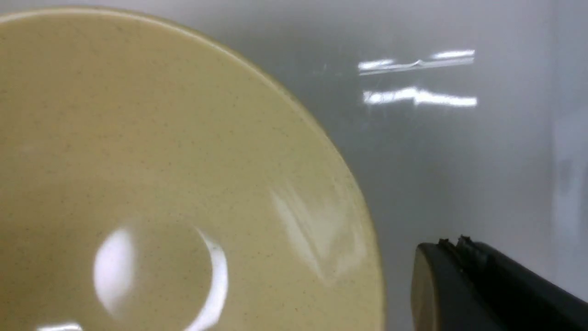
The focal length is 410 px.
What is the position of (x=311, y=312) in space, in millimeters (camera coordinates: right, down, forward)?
(7, 62, 182)

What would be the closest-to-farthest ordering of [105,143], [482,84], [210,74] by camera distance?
[210,74] < [105,143] < [482,84]

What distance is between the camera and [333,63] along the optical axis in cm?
22.0

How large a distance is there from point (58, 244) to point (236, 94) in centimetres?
12.2

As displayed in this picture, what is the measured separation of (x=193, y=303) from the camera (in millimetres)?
210

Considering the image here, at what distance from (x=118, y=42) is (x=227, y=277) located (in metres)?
0.119

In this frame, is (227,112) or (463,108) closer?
(227,112)

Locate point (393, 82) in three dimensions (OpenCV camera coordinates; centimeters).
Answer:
(5.2, -4.7, 22.1)

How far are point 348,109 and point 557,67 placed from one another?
0.363 feet

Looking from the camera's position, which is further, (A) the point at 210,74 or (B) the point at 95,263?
(B) the point at 95,263

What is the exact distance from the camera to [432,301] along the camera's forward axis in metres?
0.099

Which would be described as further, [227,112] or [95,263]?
[95,263]

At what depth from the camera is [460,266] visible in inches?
3.96

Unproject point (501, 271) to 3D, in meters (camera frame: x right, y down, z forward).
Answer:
(0.049, 0.024, 0.099)

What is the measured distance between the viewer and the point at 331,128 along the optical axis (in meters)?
0.224

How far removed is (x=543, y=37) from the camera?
21.6 cm

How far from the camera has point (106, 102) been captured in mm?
167

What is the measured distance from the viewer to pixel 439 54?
0.718 ft

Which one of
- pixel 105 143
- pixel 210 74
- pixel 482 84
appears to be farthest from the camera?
pixel 482 84

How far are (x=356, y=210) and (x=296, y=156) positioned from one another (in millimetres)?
31

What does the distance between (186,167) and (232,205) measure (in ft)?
0.090

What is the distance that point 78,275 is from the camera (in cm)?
20.6

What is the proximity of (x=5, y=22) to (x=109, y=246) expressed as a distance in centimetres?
11.2
